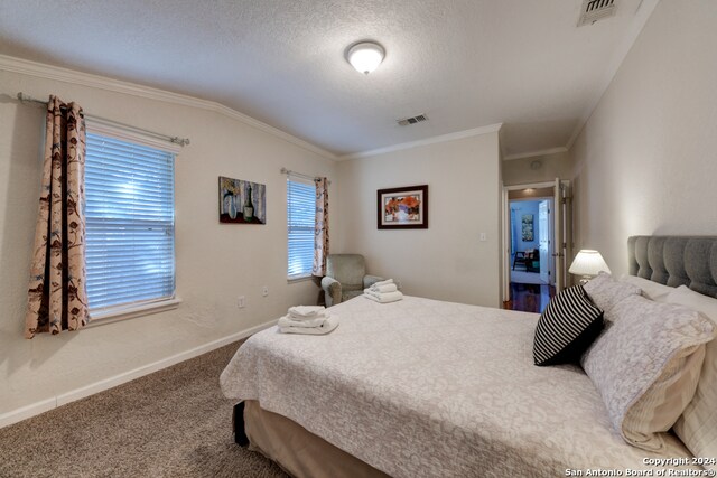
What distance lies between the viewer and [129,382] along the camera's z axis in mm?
2158

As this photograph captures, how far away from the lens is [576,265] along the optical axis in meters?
2.35

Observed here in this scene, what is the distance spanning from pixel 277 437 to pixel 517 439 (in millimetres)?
1114

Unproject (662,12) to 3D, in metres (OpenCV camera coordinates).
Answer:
(1.66, -1.23, 1.47)

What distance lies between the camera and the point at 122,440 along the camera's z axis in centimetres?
156

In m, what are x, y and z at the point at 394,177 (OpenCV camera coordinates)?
(0.54, -0.91, 3.99)

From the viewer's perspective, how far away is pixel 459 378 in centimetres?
109

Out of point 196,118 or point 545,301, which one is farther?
point 545,301

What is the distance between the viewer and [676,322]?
2.51 ft

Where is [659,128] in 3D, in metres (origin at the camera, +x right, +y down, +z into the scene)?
(1.73, -0.64, 1.55)

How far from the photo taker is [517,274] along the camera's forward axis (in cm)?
748

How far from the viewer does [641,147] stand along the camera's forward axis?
1775 millimetres

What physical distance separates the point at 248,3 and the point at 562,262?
14.7 feet

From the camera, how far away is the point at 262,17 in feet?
5.39

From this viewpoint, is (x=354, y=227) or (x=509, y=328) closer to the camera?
(x=509, y=328)

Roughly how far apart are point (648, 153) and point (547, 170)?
282 centimetres

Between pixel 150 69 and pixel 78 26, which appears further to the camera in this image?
pixel 150 69

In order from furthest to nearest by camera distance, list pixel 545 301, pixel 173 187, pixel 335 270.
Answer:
1. pixel 545 301
2. pixel 335 270
3. pixel 173 187

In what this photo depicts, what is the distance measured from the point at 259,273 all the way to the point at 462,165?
2885 millimetres

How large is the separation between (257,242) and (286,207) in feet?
2.10

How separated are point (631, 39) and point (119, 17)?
10.7 feet

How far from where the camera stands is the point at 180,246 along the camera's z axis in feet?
8.27

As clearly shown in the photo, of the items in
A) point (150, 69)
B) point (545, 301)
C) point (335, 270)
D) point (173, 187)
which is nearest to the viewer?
point (150, 69)
